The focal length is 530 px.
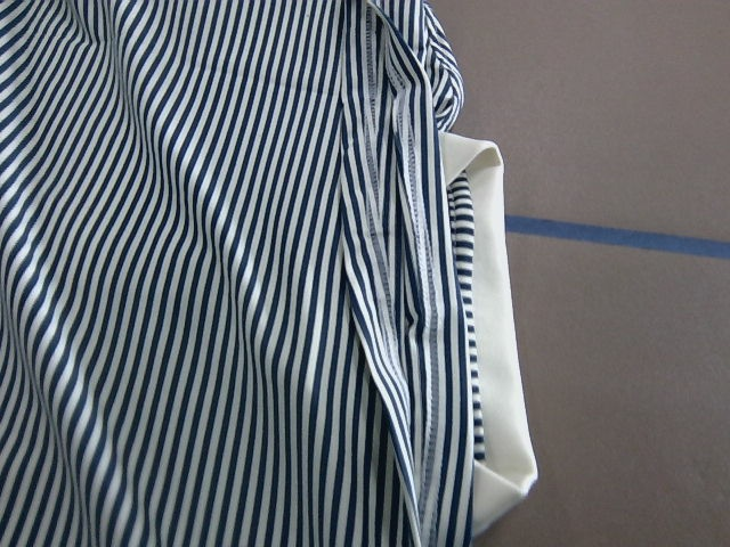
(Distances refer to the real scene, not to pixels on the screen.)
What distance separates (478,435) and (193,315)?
134 millimetres

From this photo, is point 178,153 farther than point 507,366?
Yes

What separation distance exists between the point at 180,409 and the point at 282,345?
0.160 feet

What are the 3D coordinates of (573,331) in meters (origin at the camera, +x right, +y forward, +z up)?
(0.097, 0.249, -0.028)

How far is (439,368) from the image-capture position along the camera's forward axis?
22.4 centimetres

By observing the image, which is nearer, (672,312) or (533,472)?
(533,472)

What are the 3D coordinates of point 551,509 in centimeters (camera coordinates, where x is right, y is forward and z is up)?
(7.6, 21.6, -9.8)

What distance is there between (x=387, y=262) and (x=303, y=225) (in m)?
0.045

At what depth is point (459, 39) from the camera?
327mm

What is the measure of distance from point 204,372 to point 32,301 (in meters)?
0.085

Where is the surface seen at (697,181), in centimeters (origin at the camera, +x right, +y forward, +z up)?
(18.1, 28.7, 4.9)

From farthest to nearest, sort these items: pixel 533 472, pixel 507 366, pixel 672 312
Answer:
pixel 672 312 → pixel 507 366 → pixel 533 472

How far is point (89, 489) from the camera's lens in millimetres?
203

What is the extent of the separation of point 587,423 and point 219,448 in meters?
0.158

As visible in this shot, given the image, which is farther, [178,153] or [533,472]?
[178,153]

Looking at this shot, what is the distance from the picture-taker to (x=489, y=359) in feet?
0.765

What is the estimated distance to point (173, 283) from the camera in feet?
0.791

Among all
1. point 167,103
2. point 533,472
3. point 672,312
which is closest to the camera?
point 533,472

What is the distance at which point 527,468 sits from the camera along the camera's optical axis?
0.209 m

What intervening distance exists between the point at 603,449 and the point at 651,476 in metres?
0.022

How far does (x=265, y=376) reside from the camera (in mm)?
222

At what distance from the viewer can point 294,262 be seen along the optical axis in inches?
9.65

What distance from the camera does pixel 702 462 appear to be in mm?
226
